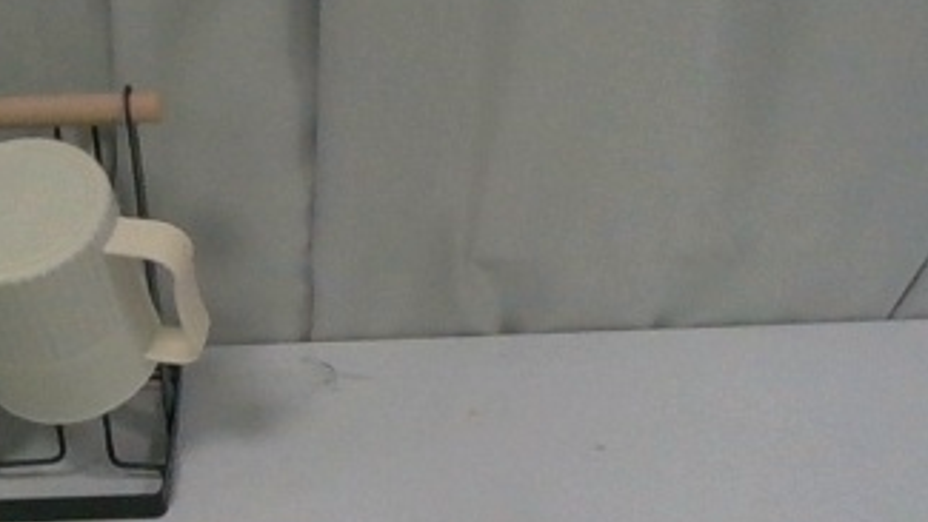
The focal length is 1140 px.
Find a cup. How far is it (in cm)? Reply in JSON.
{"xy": [35, 258], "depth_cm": 41.5}
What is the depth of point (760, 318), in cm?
63.6
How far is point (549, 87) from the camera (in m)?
0.539
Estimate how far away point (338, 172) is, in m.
0.561
